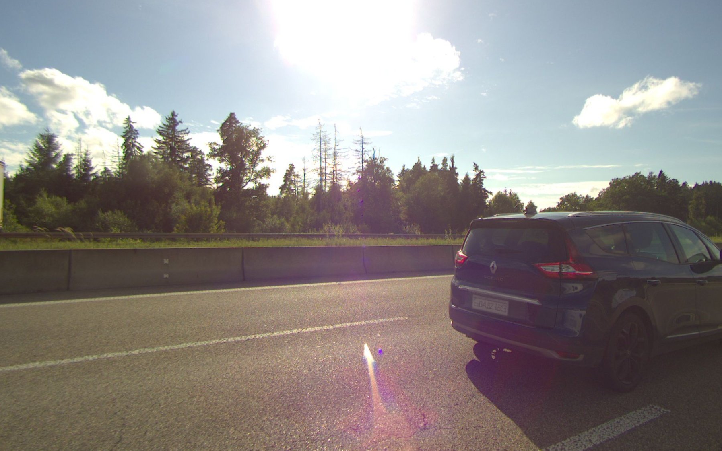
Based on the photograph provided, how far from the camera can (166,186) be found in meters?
60.9

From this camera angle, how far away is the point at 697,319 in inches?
172

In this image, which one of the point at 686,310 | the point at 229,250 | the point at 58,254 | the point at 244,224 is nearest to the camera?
the point at 686,310

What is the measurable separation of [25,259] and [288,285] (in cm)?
513

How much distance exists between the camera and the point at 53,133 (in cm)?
6540

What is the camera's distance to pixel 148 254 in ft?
29.2

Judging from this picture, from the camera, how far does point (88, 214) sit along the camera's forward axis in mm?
54784

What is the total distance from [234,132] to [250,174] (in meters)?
7.51

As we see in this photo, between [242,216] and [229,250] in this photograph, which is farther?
[242,216]

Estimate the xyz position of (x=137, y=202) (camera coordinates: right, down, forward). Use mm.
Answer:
(-32757, -3192, 58051)

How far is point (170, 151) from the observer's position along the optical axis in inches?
3014

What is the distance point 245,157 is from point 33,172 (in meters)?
54.4

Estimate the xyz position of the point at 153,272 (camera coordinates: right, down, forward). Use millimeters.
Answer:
(-4634, 1011, 8881)

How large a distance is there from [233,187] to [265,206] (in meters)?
6.10

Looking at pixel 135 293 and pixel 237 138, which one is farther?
pixel 237 138

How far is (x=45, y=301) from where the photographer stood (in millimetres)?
6902

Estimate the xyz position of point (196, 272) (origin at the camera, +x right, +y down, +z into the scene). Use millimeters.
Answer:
(-3854, 1060, 9308)

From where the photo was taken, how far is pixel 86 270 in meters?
8.29

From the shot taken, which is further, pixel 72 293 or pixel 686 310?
pixel 72 293

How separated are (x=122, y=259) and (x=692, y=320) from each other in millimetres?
9805

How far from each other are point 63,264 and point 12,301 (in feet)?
4.83

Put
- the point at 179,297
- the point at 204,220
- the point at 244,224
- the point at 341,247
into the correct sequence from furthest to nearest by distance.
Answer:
the point at 244,224, the point at 204,220, the point at 341,247, the point at 179,297

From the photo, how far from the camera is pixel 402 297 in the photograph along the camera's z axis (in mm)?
2502
